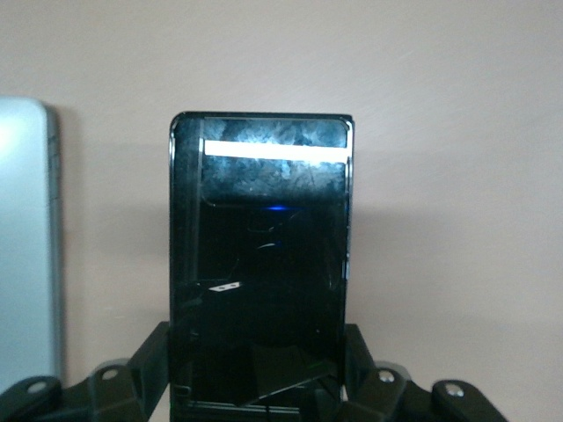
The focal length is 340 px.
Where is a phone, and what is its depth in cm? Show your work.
Position in the image: (260, 182)
Edges: (171, 266), (348, 266)
Size in the image = 348 - 171 = 177 px
Physical size ≈ 6.9 cm
Depth = focal length * physical size / size in the image = 340 * 6.9 / 177 = 13.3 cm
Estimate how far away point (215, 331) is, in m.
0.136
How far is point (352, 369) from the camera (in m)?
0.126
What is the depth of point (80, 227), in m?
0.200
